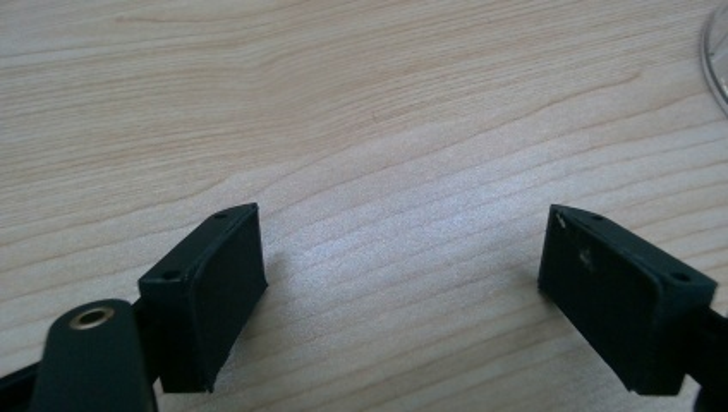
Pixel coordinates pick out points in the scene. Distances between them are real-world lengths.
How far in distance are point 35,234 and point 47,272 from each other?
0.047 feet

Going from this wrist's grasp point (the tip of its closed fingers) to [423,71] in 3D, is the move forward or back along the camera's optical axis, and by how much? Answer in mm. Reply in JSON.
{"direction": "forward", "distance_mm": 29}

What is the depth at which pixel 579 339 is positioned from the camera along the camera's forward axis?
9.7 centimetres

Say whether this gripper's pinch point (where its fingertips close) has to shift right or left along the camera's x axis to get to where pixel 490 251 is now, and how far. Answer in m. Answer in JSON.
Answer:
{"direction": "right", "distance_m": 0.027}

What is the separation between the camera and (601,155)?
124 mm

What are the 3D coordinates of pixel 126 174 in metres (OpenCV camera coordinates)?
(-0.078, -0.011, 0.120)

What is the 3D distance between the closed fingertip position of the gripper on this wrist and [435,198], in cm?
1.6

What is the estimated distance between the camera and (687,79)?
14.0 cm

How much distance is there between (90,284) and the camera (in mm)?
103

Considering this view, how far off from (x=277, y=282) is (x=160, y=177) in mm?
54

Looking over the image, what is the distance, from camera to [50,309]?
0.100 m

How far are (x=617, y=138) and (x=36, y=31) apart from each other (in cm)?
22.9

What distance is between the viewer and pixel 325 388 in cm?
9.1

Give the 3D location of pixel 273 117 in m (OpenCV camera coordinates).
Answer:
(-0.032, -0.031, 0.132)

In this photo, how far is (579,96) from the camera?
13.6 centimetres

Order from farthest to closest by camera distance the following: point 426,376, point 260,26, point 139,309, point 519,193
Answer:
point 260,26
point 519,193
point 426,376
point 139,309

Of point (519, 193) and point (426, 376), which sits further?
point (519, 193)

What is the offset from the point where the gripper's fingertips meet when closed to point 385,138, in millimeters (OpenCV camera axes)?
(-2, -31, 14)

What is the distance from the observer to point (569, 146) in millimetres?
125

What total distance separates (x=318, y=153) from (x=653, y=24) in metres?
0.152

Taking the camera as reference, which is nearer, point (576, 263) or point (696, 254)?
point (576, 263)

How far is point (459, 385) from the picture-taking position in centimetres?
9.1

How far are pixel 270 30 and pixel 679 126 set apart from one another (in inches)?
6.22

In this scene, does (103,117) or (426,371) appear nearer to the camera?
(426,371)

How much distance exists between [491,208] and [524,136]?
0.105 ft

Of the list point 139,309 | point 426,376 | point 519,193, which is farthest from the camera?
point 519,193

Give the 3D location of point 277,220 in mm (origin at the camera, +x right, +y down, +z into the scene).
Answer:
(-26, 4, 113)
